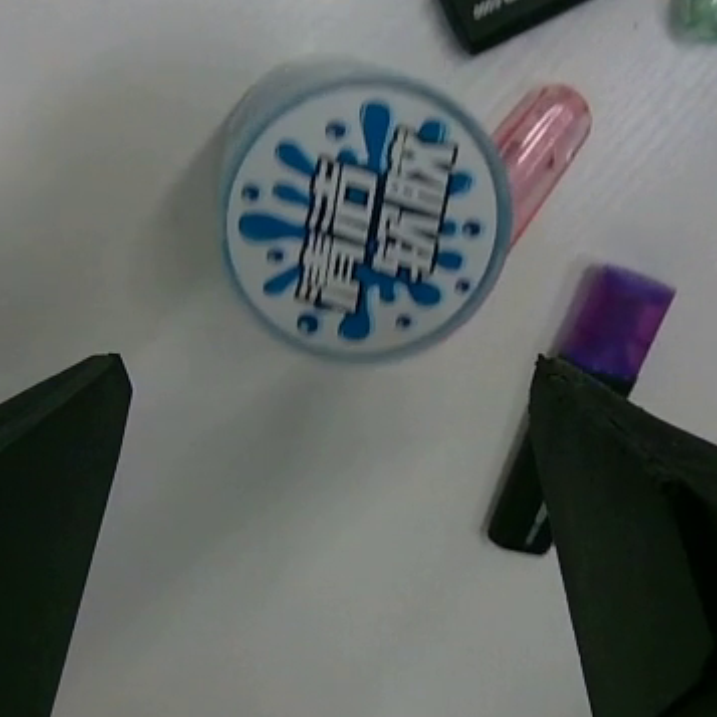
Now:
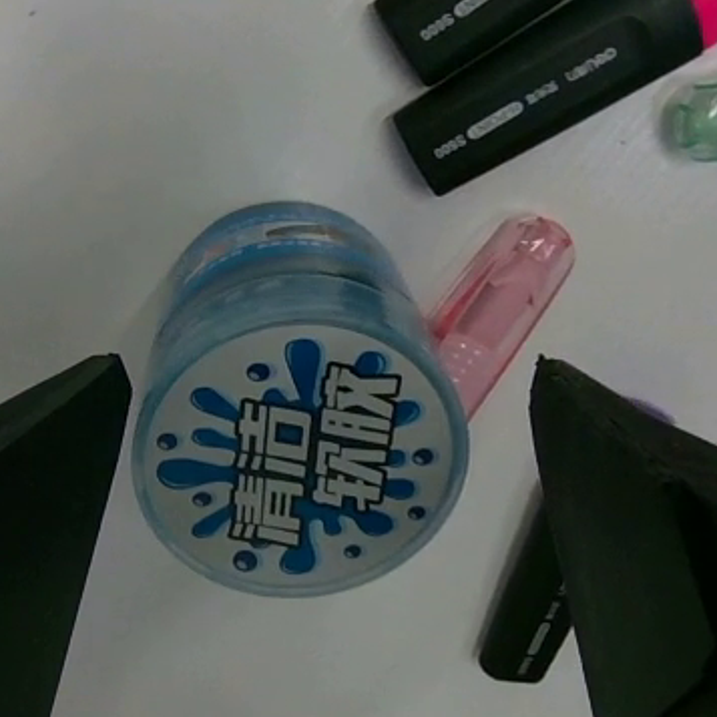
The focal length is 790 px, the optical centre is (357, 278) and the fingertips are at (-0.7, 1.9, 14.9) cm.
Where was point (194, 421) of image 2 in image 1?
[275, 174]
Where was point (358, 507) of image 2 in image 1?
[411, 277]
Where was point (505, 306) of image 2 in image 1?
[527, 168]
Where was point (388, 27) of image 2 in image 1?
out of view
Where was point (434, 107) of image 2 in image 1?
out of view
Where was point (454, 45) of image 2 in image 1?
out of view
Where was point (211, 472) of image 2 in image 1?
[285, 229]
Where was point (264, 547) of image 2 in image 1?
[325, 311]
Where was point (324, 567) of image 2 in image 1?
[377, 336]
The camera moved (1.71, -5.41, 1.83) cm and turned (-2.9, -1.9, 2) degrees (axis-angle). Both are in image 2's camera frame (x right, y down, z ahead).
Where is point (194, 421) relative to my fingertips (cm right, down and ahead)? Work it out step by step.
In image 1: (275, 174)
Lens distortion: small
With the camera's turn undone = (275, 174) rotated by (2.9, 1.9, -2) degrees = (297, 136)
Shift in y = 136 − 421 = -285 px
Pixels from centre = 136 − 278 = -142 px
Depth = (focal length × move down − pixels from centre × move ahead) ÷ shift = (790 × (-5.41) − (-142) × 1.83) ÷ (-285) = (-4273.9 − (-259.86)) ÷ (-285) = -4014.04 ÷ (-285) = 14.1 cm
Right of the camera = (x − centre x) × depth ÷ focal length = (194 − 357) × 14.1 ÷ 790 = -2.9 cm
Down from the camera = (y − centre y) × depth ÷ focal length = (421 − 278) × 14.1 ÷ 790 = 2.6 cm
From the fingertips = (right, down, depth) − fingertips = (-2.9, 2.6, 14.1) − (-0.7, 1.9, 14.9) = (-2.2, 0.7, -0.8) cm
Between the fingers? maybe
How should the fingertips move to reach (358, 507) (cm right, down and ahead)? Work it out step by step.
In image 1: (411, 277)
Lens distortion: small
With the camera's turn undone = (411, 277) rotated by (2.9, 1.9, -2) degrees = (437, 235)
Shift in y = 235 − 507 = -272 px
Pixels from centre = 235 − 278 = -43 px
Depth = (focal length × move down − pixels from centre × move ahead) ÷ shift = (790 × (-5.41) − (-43) × 1.83) ÷ (-272) = (-4273.9 − (-78.69)) ÷ (-272) = -4195.21 ÷ (-272) = 15.4 cm
Right of the camera = (x − centre x) × depth ÷ focal length = (358 − 357) × 15.4 ÷ 790 = 0.0 cm
Down from the camera = (y − centre y) × depth ÷ focal length = (507 − 278) × 15.4 ÷ 790 = 4.5 cm
From the fingertips = (right, down, depth) − fingertips = (0.0, 4.5, 15.4) − (-0.7, 1.9, 14.9) = (0.7, 2.6, 0.5) cm
Between the fingers? no
